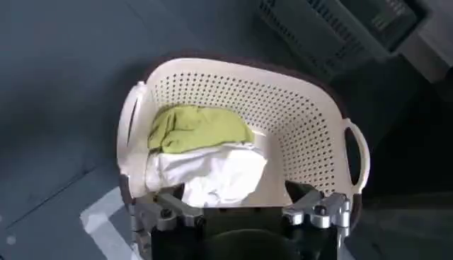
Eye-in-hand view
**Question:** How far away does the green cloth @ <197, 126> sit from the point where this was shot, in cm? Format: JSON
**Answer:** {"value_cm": 45.7}

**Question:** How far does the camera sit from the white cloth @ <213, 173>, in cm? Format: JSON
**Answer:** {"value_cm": 40.8}

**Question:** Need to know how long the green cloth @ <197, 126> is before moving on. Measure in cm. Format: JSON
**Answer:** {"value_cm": 20.8}

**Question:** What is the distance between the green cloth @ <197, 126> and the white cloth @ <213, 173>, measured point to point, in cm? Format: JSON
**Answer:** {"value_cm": 10.2}

